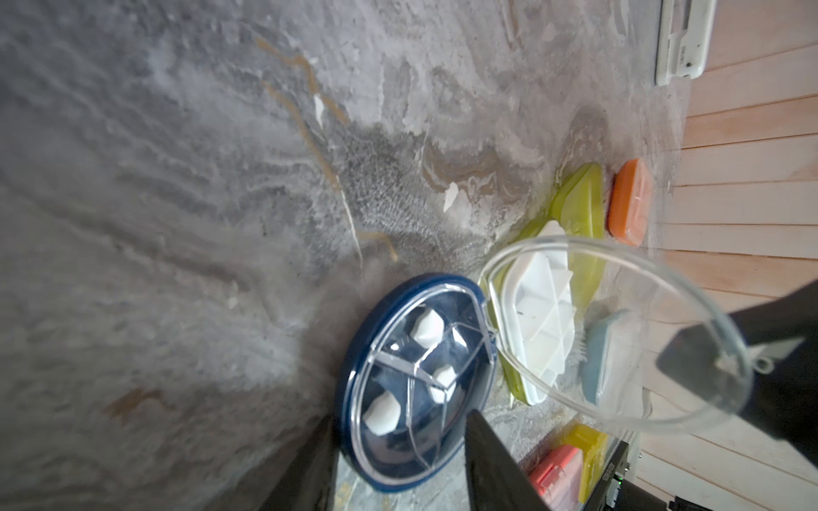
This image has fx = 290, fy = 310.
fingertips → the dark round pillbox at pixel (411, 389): 0.013 m
